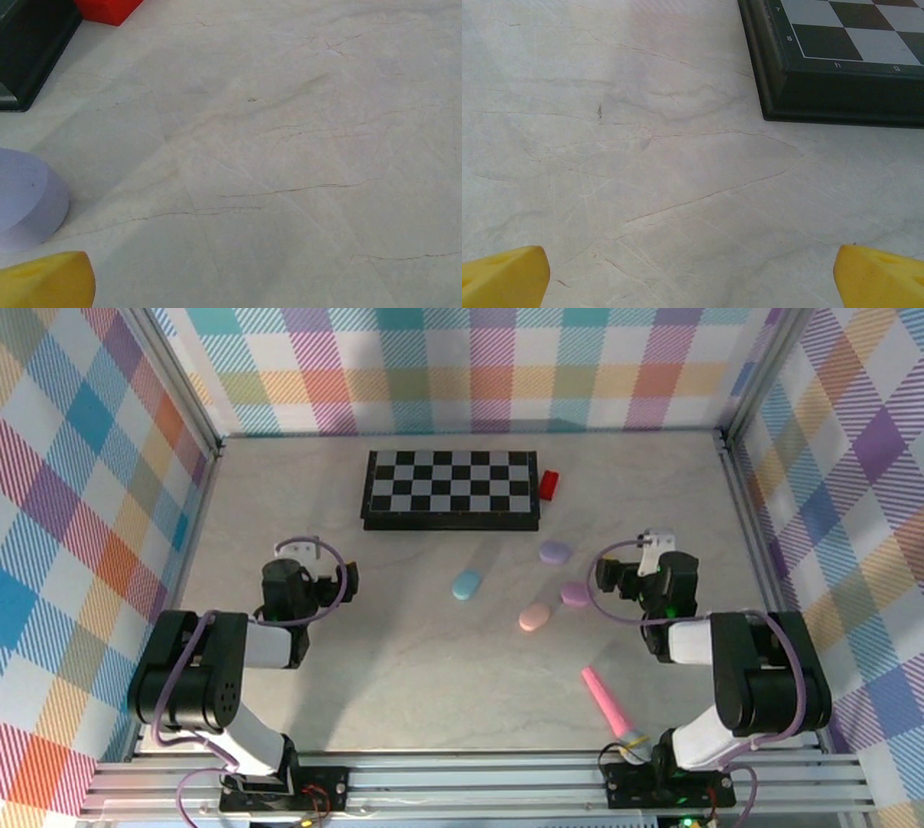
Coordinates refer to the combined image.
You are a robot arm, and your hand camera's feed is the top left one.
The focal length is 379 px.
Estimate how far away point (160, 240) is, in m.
0.163
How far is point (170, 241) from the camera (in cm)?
16.2
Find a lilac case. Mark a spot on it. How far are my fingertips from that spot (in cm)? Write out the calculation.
Where the fingertips would meet: at (279, 269), depth ≈ 9.3 cm
Lilac case: at (10, 199), depth ≈ 15.2 cm
Ahead = object depth - fingertip depth = 15.2 - 9.3 = 5.9 cm
Right of the fingertips ≈ -10.9 cm
Down from the fingertips ≈ -0.6 cm
Total distance = sqrt(ahead^2 + right^2 + down^2) = sqrt(5.9^2 + (-10.9)^2 + (-0.6)^2) = 12.4 cm
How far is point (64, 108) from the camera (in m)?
0.217
